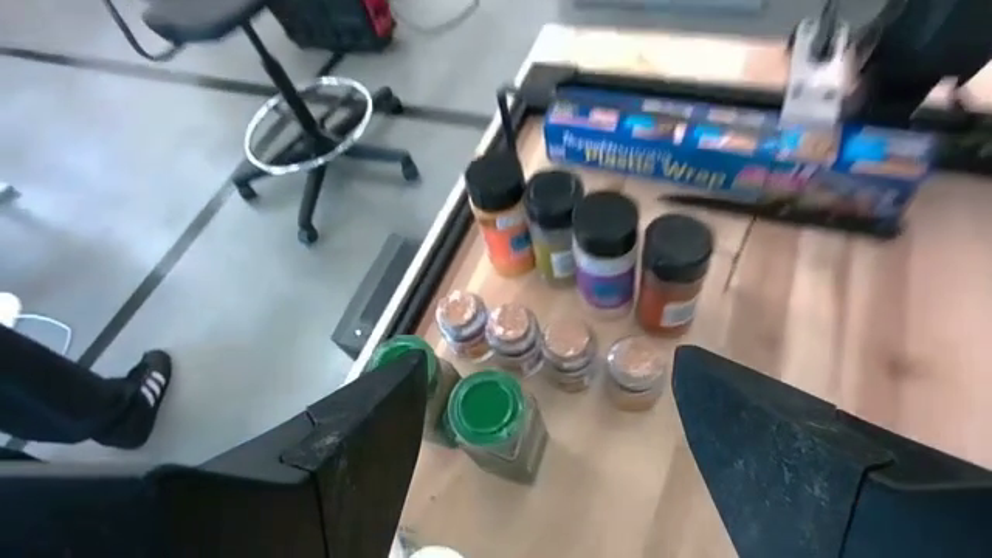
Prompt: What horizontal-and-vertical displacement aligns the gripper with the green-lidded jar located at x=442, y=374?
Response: 1.8 inches to the left, then 4.1 inches down

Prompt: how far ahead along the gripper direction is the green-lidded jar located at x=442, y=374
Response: 7.0 inches

